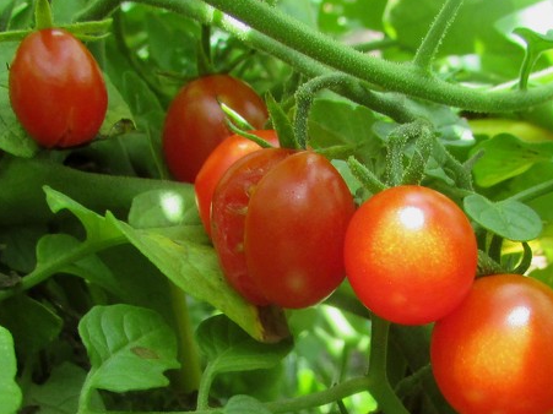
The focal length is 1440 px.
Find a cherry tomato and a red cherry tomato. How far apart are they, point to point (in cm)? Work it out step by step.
Cherry tomato: at (282, 227), depth ≈ 25.7 cm
Red cherry tomato: at (508, 352), depth ≈ 25.2 cm
Gap in the image plane ≈ 4.6 cm
Depth gap = 25.7 − 25.2 = 0.5 cm
Total distance = √(gap in the image plane² + depth gap²) = √(4.6² + 0.5²) = 4.6 cm
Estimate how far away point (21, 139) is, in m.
0.294
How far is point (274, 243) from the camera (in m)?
0.260
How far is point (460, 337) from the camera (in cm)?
25.9
